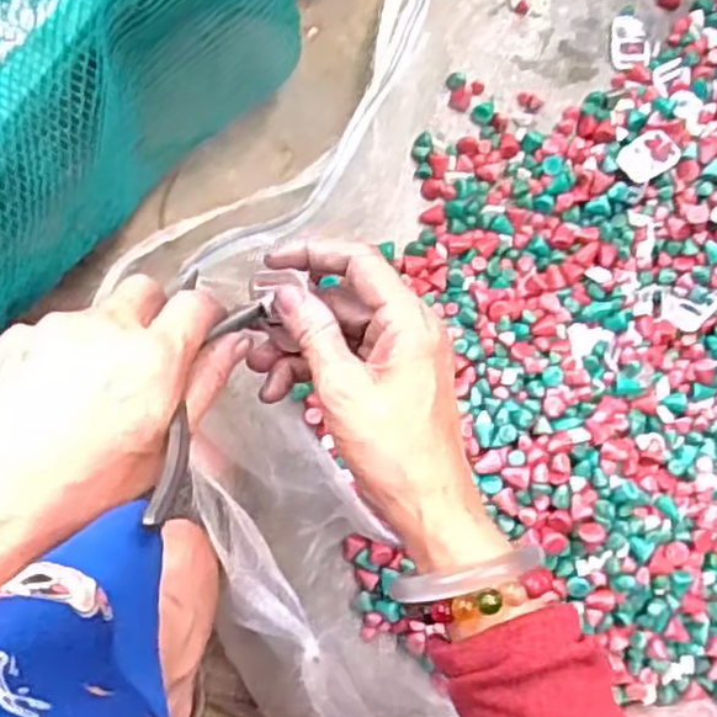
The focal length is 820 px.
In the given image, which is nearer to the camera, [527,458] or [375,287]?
[375,287]

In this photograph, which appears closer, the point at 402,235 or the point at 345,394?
the point at 345,394

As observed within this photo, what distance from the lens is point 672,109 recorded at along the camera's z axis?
0.573 metres

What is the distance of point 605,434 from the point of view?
1.710 ft

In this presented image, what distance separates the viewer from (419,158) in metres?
0.567

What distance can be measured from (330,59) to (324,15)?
1.32 inches

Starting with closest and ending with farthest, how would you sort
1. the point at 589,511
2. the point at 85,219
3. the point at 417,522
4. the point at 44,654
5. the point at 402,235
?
the point at 44,654 < the point at 417,522 < the point at 85,219 < the point at 589,511 < the point at 402,235

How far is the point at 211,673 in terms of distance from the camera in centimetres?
50.9

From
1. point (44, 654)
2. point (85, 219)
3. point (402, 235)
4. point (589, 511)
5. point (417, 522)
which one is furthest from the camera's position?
point (402, 235)

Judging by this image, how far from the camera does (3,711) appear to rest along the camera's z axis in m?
0.187

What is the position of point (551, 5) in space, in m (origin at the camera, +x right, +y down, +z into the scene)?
(0.140, -0.257, 0.596)

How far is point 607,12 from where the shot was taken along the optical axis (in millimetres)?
600

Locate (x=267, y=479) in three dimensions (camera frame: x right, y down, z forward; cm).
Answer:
(-5.2, 7.0, 47.4)

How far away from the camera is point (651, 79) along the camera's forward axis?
1.926 ft

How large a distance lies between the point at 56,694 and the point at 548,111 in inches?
19.83

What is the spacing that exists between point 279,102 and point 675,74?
0.284 metres

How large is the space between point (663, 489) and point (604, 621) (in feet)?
0.312

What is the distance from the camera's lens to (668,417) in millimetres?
550

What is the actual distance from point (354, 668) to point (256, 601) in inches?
4.44

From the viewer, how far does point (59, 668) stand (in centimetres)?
22.3

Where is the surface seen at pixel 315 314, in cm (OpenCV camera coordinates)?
(-1.8, -1.8, 34.0)

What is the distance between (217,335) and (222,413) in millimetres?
164

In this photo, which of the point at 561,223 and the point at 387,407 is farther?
the point at 561,223
